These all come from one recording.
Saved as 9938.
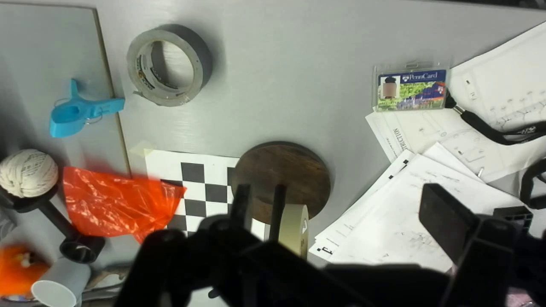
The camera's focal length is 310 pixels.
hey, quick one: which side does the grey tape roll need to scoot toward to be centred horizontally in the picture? Right
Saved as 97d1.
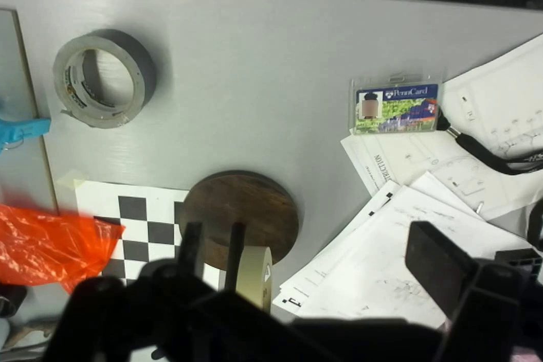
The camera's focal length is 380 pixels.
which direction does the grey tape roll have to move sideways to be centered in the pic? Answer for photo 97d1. Right
